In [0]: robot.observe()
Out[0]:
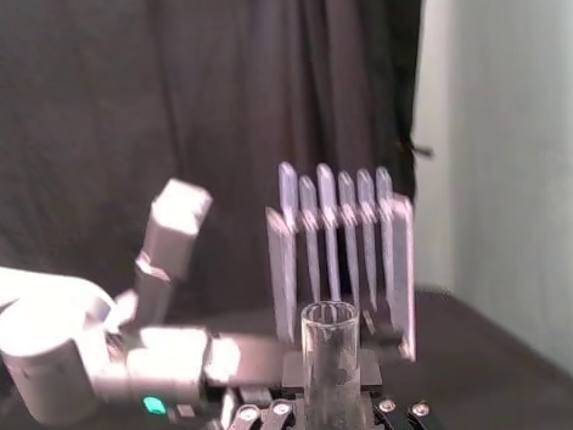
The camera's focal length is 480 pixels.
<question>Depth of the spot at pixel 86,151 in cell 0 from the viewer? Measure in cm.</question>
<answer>107.9</answer>
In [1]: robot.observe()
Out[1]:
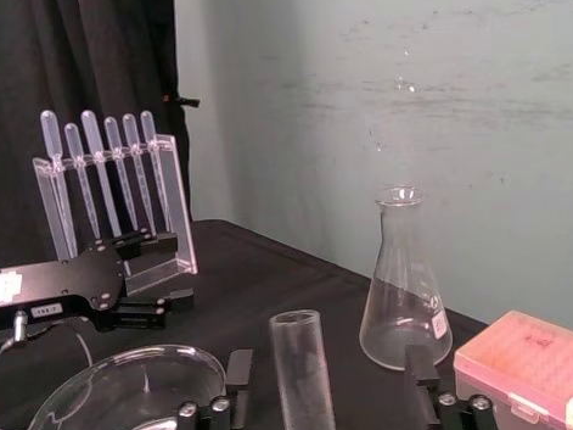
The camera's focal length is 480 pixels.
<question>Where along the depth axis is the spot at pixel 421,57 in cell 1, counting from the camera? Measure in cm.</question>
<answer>78.3</answer>
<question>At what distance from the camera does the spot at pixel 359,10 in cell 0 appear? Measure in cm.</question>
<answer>86.3</answer>
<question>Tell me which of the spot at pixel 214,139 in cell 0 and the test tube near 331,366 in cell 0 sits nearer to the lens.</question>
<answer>test tube near 331,366 in cell 0</answer>
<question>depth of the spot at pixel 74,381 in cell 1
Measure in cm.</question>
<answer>27.0</answer>
